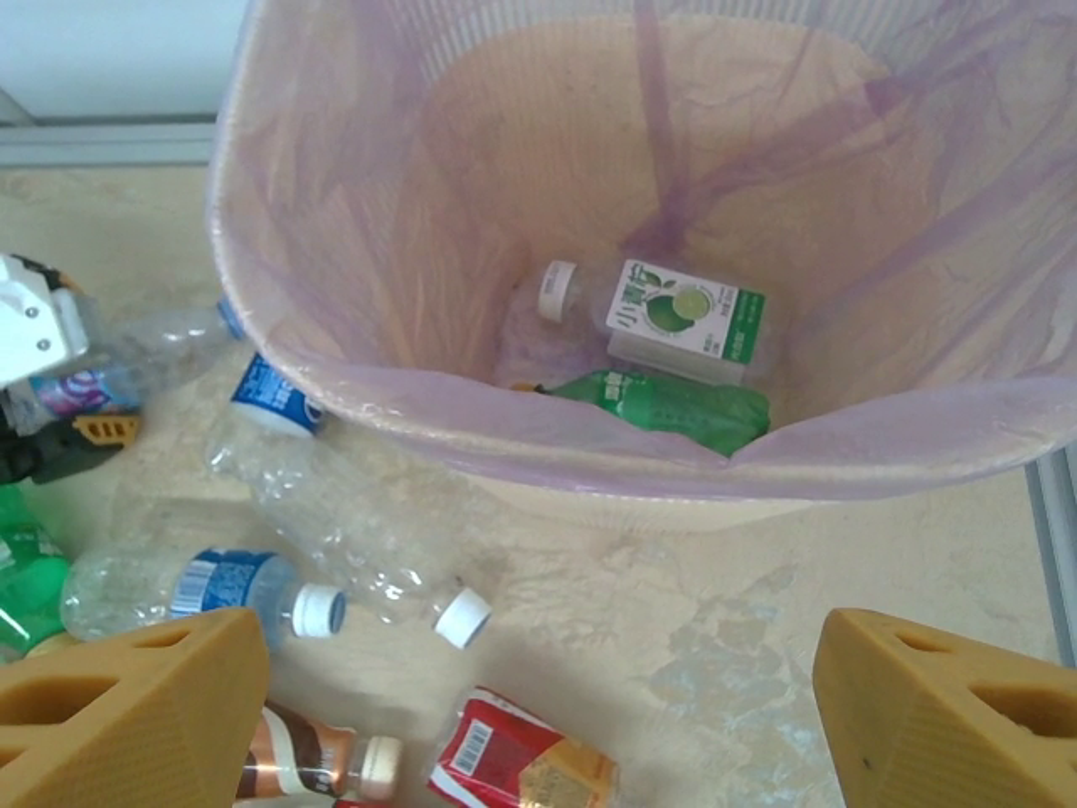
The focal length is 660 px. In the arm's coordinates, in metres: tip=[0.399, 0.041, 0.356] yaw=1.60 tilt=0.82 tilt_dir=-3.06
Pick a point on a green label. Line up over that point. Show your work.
Green label: at (677, 317)
Going straight down, the gripper lands at: (576, 640)
Offset right in the image ≈ 0.069 m
Offset up in the image ≈ 0.194 m
Image right, in the arm's axes = (cos(yaw), sin(yaw)) = (cos(1.60), sin(1.60)) = (-0.029, 1.000)
Image up, in the arm's axes = (-sin(yaw), cos(yaw)) = (-1.000, -0.029)
Move = offset right × image right + offset up × image up = 0.069 × (-0.029, 1.000) + 0.194 × (-1.000, -0.029) = (-0.196, 0.063) m
New position = tip + move = (0.399, 0.041) + (-0.196, 0.063) = (0.203, 0.104) m
Distance to move = √((-0.196)² + 0.063²) = 0.206 m
Lined up before moving (within 0.02 m)? 0.206 ≥ 0.02, so no
